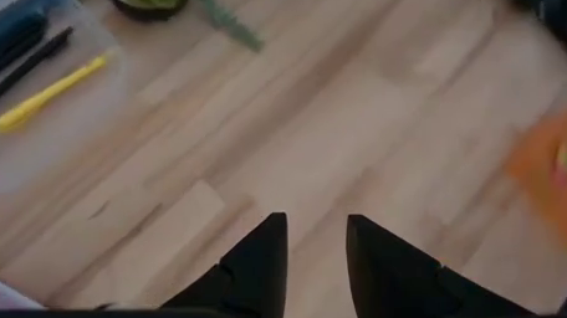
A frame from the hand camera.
What's the lateral misalignment of the yellow pencil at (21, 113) relative to the jaws?
Left 283 mm.
Compute the distance along the gripper's forward axis from the finger tips to the yellow pencil.
309 mm.
